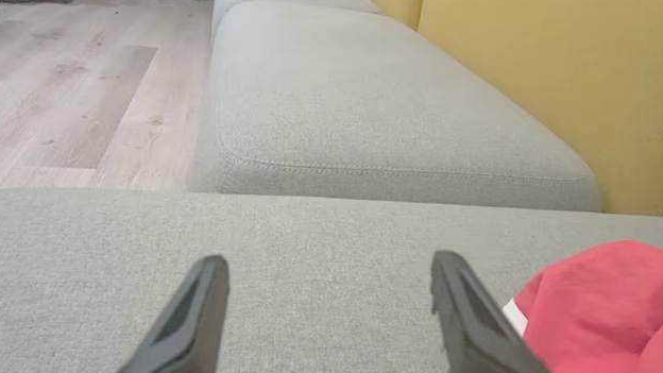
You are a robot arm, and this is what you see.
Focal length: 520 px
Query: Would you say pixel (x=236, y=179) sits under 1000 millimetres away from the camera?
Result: yep
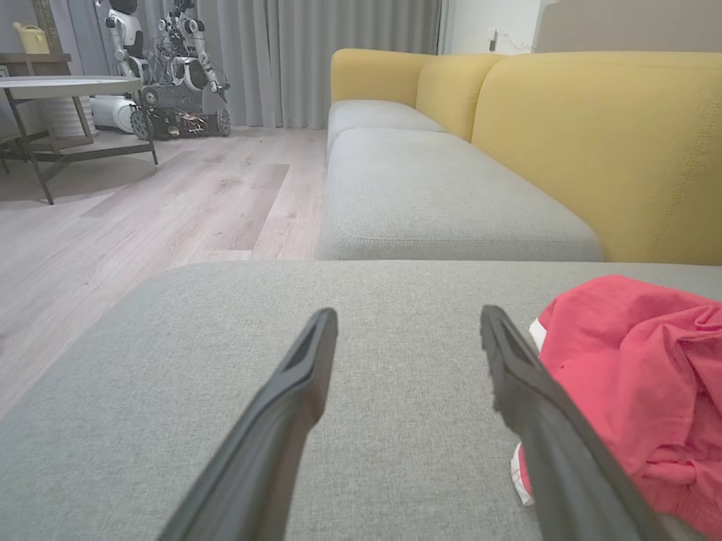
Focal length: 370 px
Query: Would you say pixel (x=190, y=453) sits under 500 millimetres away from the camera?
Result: yep
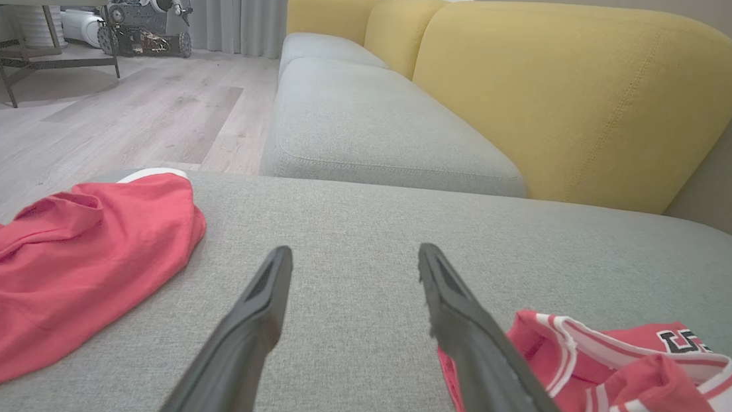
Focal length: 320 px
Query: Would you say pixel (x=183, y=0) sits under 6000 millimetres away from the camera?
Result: yep
